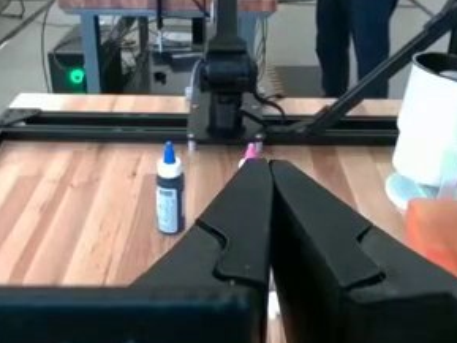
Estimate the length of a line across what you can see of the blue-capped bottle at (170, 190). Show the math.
True size ≈ 11.2 cm
Edges: (170, 143), (170, 234)
Size in pixels = 234 − 143 = 91 px
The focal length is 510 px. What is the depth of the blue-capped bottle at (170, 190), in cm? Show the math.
Distance = focal length × true size ÷ size in pixels = 510 × 11.2 ÷ 91 = 62.8 cm
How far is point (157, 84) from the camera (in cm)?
239.1
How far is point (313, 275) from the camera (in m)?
0.07
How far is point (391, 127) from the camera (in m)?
0.86
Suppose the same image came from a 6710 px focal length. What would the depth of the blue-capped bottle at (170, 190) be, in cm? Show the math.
Distance = focal length × true size ÷ size in pixels = 6710 × 11.2 ÷ 91 = 825.8 cm
